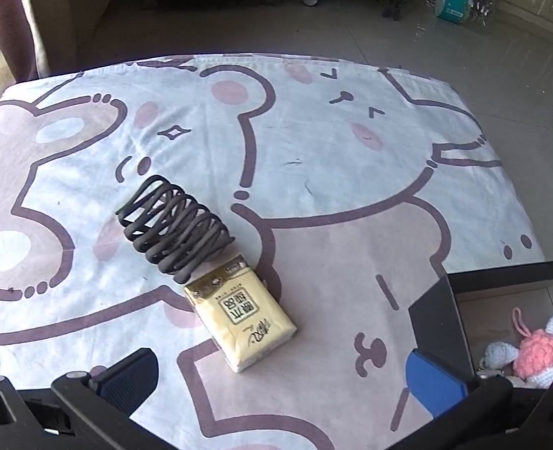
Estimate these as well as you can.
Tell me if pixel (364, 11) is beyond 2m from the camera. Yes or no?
no
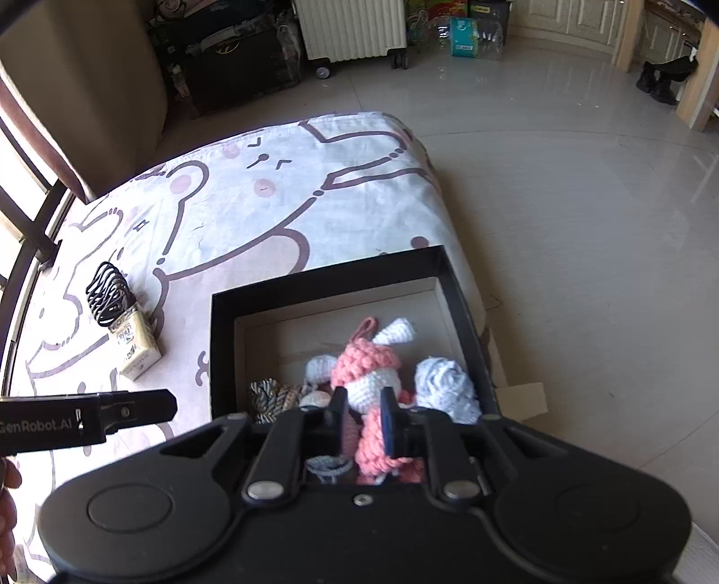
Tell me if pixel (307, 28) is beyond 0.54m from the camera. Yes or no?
yes
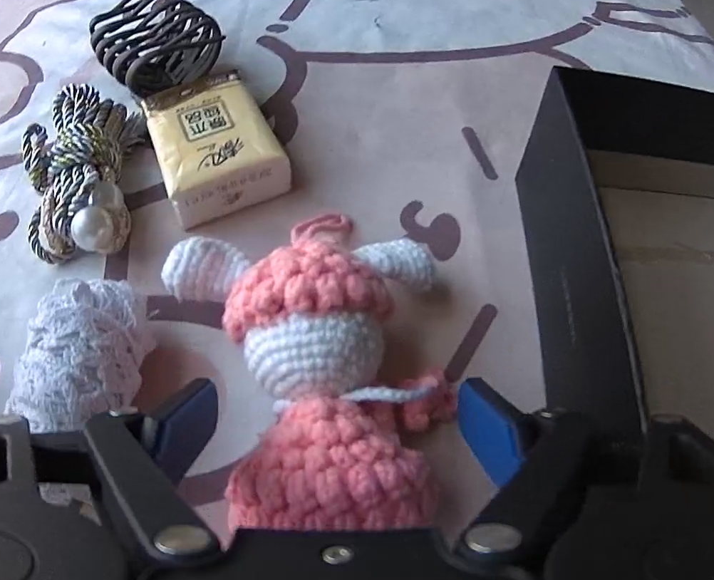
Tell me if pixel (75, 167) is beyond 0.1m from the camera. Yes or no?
yes
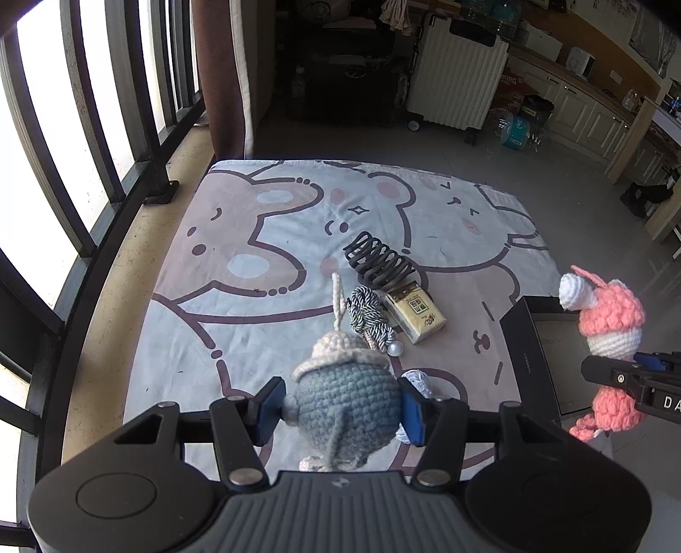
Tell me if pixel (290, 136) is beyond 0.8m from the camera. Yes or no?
yes
